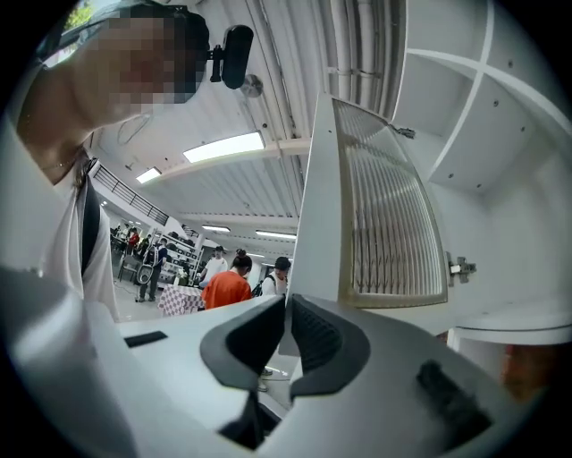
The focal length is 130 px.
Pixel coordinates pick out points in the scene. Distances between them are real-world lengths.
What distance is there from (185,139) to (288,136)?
169.2 cm

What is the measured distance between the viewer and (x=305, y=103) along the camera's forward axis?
1101mm

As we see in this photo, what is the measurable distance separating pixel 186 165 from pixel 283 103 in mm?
2019

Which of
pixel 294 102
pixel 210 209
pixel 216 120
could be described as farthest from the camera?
pixel 210 209

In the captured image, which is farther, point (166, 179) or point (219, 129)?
point (166, 179)

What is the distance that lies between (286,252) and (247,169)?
3119mm

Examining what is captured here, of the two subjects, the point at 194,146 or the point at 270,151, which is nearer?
the point at 270,151

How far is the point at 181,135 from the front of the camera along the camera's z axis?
1567 mm

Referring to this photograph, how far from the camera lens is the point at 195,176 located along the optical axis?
7.933ft

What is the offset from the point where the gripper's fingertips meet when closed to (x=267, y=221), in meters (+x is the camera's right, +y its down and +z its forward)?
(-0.539, -0.210, 3.478)

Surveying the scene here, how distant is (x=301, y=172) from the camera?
6.722ft

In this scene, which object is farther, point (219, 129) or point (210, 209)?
point (210, 209)

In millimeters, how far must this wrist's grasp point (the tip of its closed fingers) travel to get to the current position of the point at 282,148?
1695

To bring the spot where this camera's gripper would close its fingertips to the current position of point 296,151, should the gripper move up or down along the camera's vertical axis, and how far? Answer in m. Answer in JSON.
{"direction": "up", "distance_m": 0.965}

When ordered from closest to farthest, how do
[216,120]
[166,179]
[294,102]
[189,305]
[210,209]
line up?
[294,102]
[216,120]
[189,305]
[166,179]
[210,209]

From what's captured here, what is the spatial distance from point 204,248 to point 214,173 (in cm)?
315.4

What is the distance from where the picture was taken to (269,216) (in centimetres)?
360.6

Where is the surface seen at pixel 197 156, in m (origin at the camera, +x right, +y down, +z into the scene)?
(-1.216, -0.952, 1.480)

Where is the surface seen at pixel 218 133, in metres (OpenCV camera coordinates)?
(-0.984, -1.325, 1.561)

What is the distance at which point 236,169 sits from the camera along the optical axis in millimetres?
2158

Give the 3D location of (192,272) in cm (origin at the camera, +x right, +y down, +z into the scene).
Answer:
(-330.5, 156.5, 397.8)

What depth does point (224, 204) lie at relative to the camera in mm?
3333

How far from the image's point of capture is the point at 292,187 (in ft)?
7.885

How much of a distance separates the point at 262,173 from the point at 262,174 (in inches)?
1.82

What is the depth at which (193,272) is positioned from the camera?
3990 mm

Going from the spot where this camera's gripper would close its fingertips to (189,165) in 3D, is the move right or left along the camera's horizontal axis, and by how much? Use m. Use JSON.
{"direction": "left", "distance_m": 1.762}

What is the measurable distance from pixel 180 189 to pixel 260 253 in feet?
10.278
